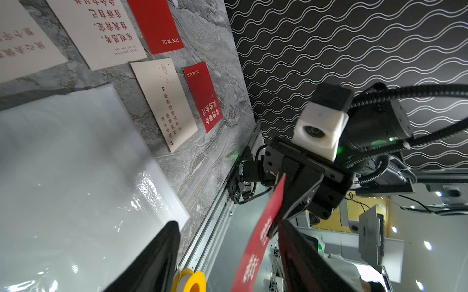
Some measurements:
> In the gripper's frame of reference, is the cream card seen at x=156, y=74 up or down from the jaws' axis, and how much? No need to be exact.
up: 0.05 m
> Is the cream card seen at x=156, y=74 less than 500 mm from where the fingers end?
yes
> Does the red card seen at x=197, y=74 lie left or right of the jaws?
left
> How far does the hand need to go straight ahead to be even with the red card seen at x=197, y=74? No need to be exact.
about 0.34 m
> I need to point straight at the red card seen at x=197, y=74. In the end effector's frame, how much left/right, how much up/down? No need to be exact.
left: 0.08 m and up: 0.04 m
